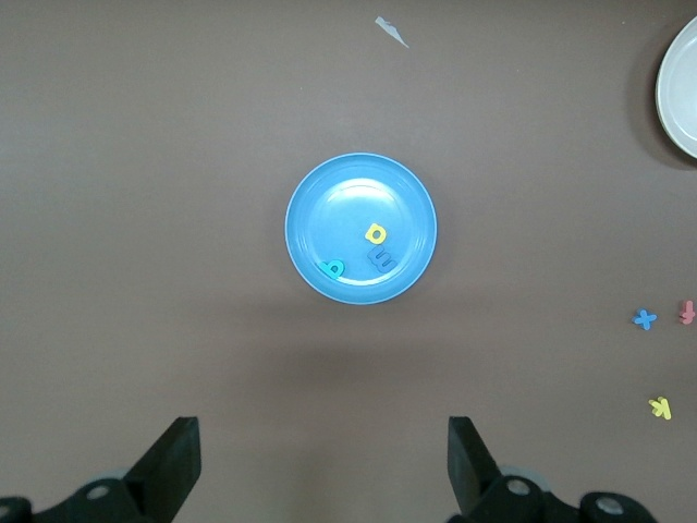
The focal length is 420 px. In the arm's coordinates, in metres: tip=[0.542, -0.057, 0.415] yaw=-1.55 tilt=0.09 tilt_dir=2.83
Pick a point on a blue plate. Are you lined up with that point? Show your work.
Blue plate: at (316, 197)
Where the gripper would land: (352, 260)
Offset right in the image: about -0.047 m
Offset up in the image: about 0.085 m
Image right, in the arm's axes = (cos(yaw), sin(yaw)) = (cos(-1.55), sin(-1.55)) = (0.021, -1.000)
Image up, in the arm's axes = (-sin(yaw), cos(yaw)) = (1.000, 0.021)
Move = offset right * image right + offset up * image up = -0.047 * (0.021, -1.000) + 0.085 * (1.000, 0.021) = (0.084, 0.049) m
New position = tip + move = (0.542, -0.057) + (0.084, 0.049) = (0.626, -0.008) m
Distance to move = sqrt(0.084^2 + 0.049^2) = 0.097 m
Lined up (within 0.02 m)? 0.097 >= 0.02, so no
